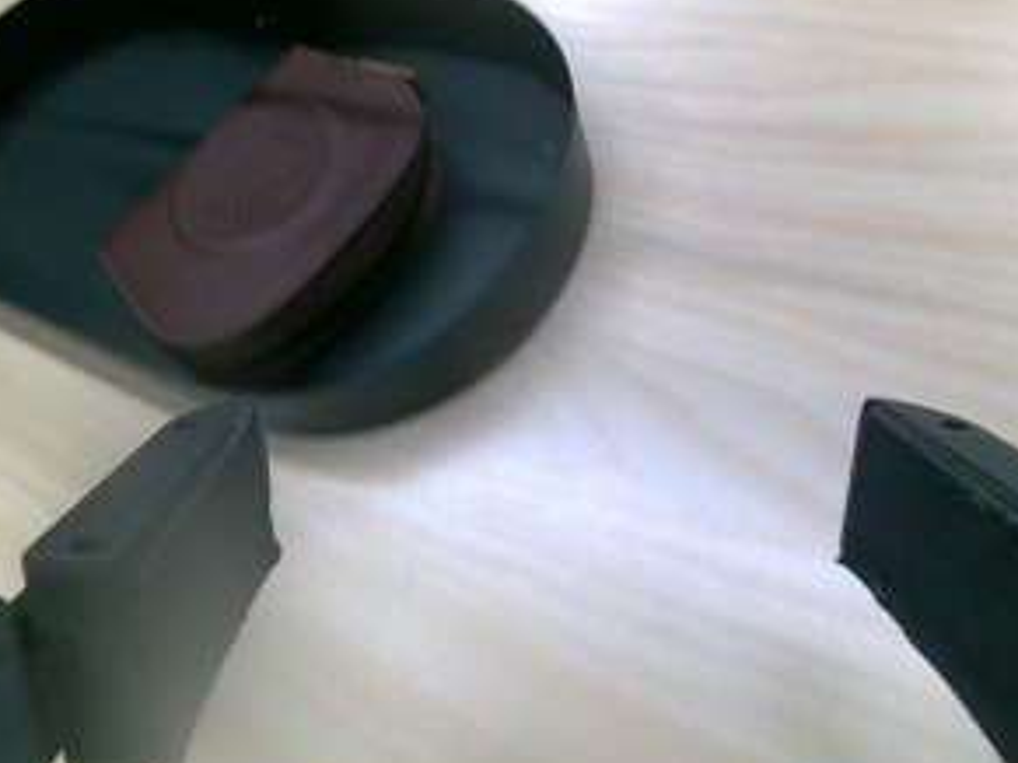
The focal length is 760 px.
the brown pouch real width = 0.104 metres
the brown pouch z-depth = 0.221 metres
